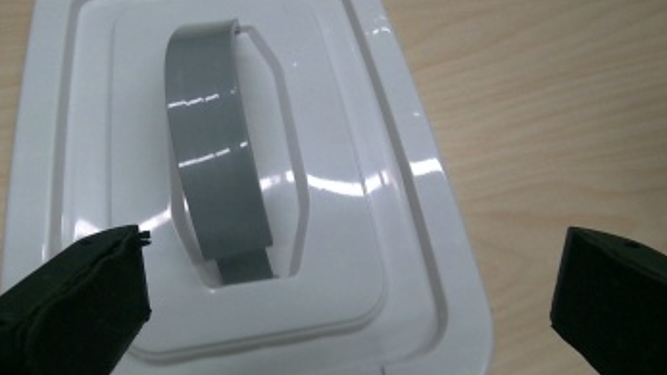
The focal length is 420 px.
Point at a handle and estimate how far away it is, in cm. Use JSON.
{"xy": [216, 152], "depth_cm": 13.3}
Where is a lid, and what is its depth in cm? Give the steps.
Location: (364, 181)
Edge pixels: (8, 219), (462, 219)
Apparent span = 462 − 8 = 454 px
Actual span ≈ 17.2 cm
Depth = focal length × actual span / apparent span = 420 × 17.2 / 454 = 15.9 cm
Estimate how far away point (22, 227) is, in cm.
15.1
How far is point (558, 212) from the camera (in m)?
0.185
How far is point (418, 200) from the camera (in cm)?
16.9
